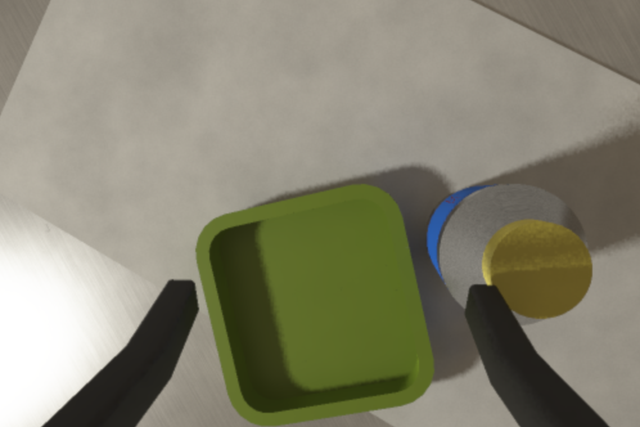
Input: Along the gripper's pointing direction, would the surface at <3, 193> lie beyond a 3.5 inches advance? Return a boolean.
Output: true
Input: How far in front of the end effector tip, along its axis, is the bottle at <510, 250>?
Output: around 0.3 inches
Input: How far ahead of the fingertips, along the approach axis, is the tray at <315, 306>?
Output: around 3.7 inches
Input: How much further along its pointing direction must the tool tip go to reach the level of the surface at <294, 405>?
Output: around 2.5 inches
Input: Robot self-check: advance 8 inches in gripper direction; still short of the surface at <359, 297>? Return a boolean.
Output: false
